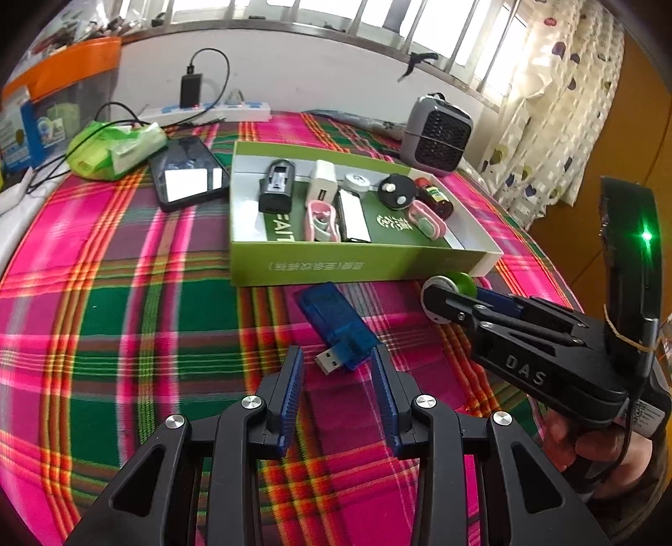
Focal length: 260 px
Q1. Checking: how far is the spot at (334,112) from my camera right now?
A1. About 19 inches from the camera.

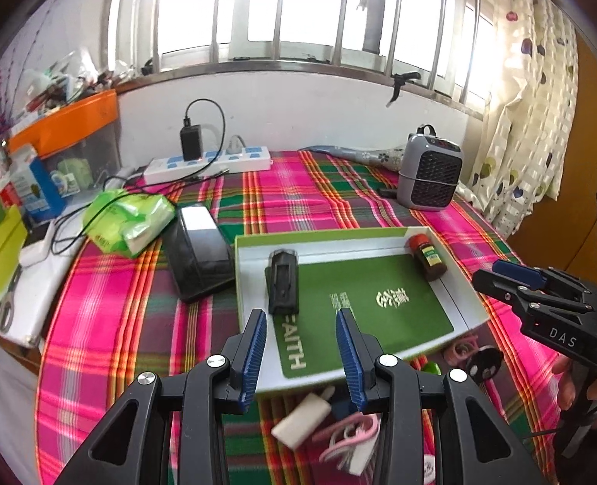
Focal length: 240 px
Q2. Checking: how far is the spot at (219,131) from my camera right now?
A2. About 20 inches from the camera.

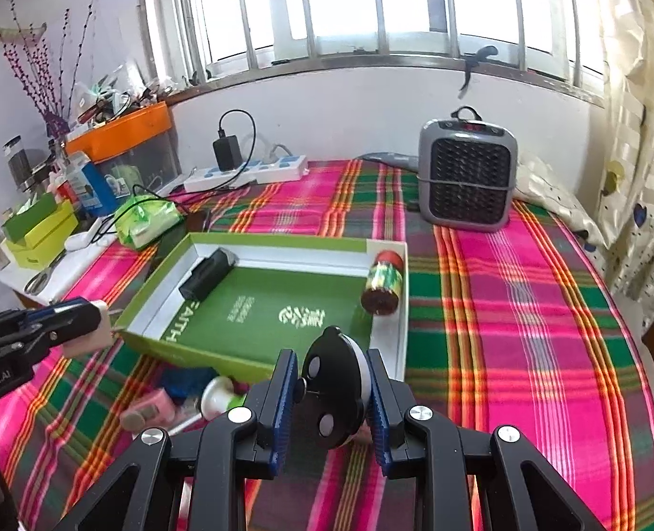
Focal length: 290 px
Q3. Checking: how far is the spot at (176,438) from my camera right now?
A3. About 3 inches from the camera.

